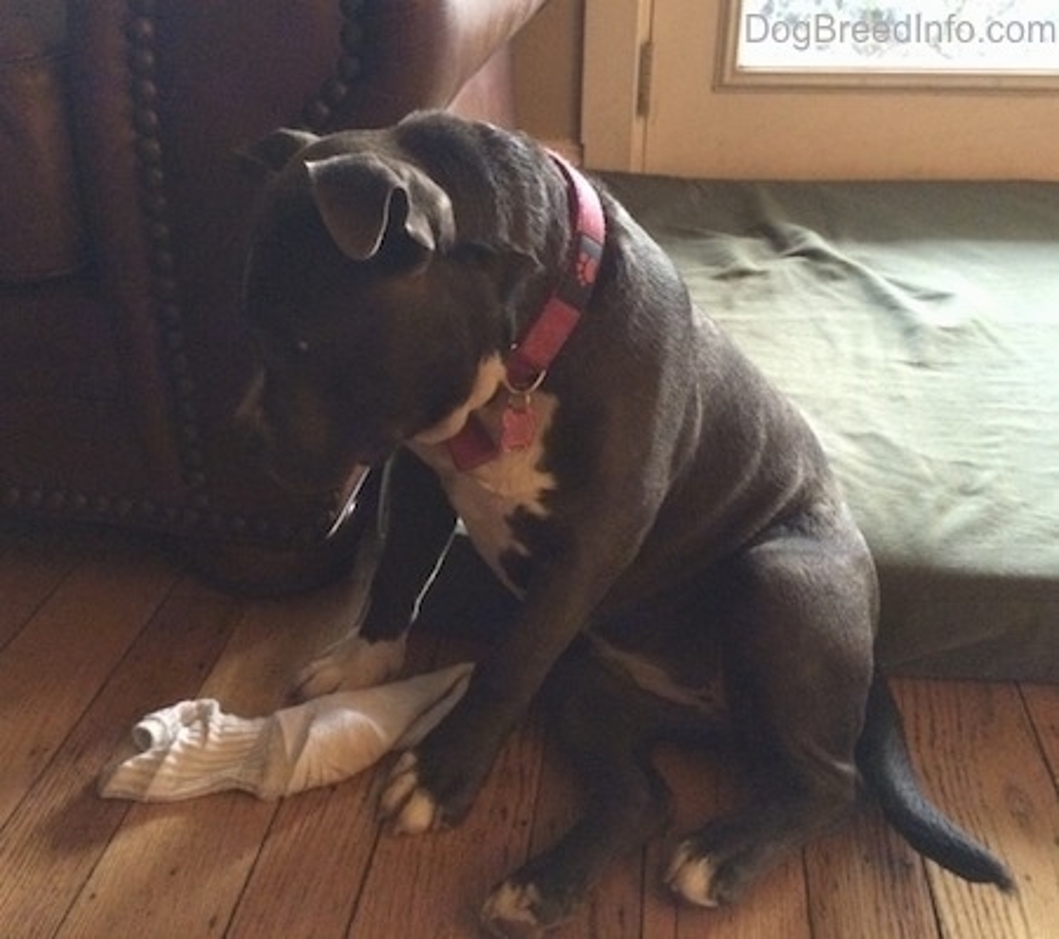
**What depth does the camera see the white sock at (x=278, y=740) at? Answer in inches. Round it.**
Approximately 41 inches.

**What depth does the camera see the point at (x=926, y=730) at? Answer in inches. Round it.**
Approximately 44 inches.

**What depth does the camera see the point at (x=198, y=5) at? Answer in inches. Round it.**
Approximately 40 inches.

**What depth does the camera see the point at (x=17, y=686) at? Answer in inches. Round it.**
Approximately 44 inches.

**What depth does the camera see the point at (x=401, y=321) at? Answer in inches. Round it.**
Approximately 35 inches.

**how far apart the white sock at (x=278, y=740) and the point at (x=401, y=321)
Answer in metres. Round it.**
Close to 0.27 metres.

